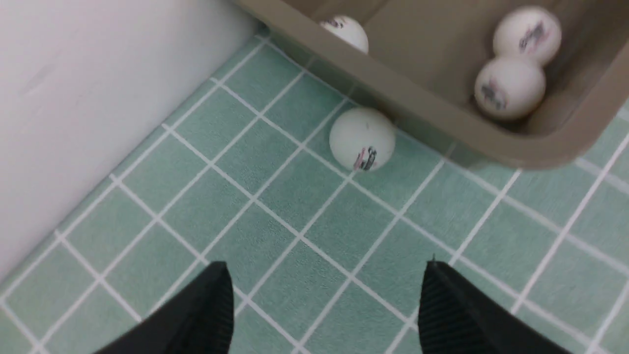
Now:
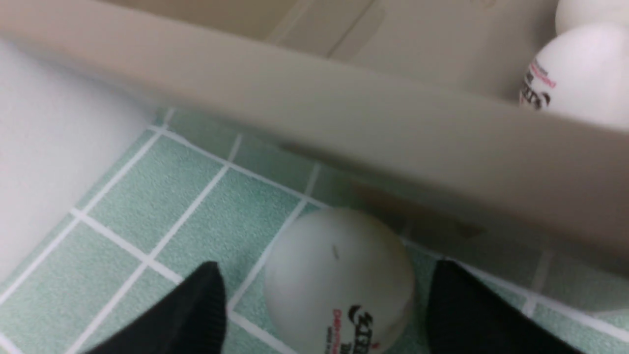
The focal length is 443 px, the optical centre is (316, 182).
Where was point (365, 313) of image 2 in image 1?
[374, 150]
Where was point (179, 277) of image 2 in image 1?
[277, 126]
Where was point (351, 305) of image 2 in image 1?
[369, 146]
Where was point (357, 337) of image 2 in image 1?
[369, 158]
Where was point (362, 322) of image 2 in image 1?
[372, 153]
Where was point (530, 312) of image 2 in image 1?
[438, 168]
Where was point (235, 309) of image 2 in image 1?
[306, 145]
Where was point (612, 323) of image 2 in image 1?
[469, 177]
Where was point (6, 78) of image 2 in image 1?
[209, 6]
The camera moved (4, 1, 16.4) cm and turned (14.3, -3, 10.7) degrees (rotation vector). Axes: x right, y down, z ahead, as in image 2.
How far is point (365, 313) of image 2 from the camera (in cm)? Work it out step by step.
In image 1: (374, 150)
Lens distortion: small
Corrected for the turn = (374, 150) rotated by (-14.3, 3, -10.7) degrees = (402, 248)
Shift in y = 248 - 313 = -65 px
Pixels from centre = 248 - 182 = 66 px
Depth = (focal length * move down - pixels from centre * move ahead) / shift = (443 * 1 - 66 * 16.4) / (-65) = (443 - 1082.4) / (-65) = -639.4 / (-65) = 9.8 cm
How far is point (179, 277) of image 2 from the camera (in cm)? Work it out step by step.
In image 1: (277, 126)
Lens distortion: small
Corrected for the turn = (277, 126) rotated by (-14.3, 3, -10.7) degrees = (301, 243)
Shift in x = 301 - 179 = 122 px
Pixels from centre = 301 - 316 = -15 px
Depth = (focal length * move right - pixels from centre * move ahead) / shift = (443 * 4 - (-15) * 16.4) / 122 = (1772 - (-246)) / 122 = 2018 / 122 = 16.5 cm
